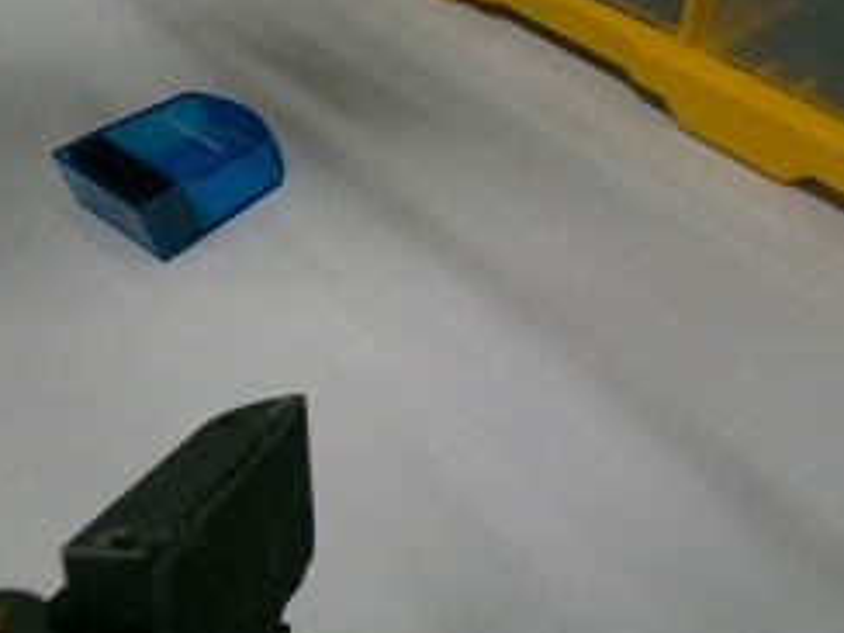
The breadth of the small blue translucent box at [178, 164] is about 63 millimetres.
